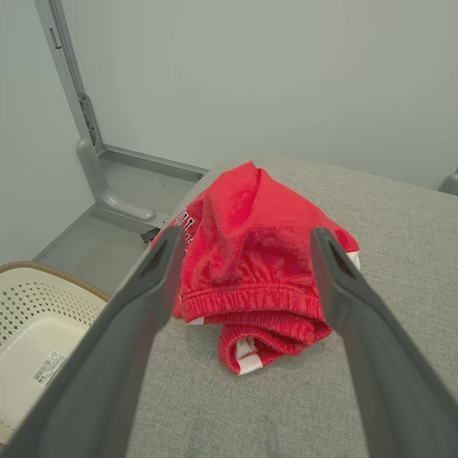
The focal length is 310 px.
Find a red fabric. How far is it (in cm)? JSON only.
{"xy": [248, 288], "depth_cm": 20.4}
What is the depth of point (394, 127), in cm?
66.2
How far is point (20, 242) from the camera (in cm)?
61.5
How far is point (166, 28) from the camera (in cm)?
68.6
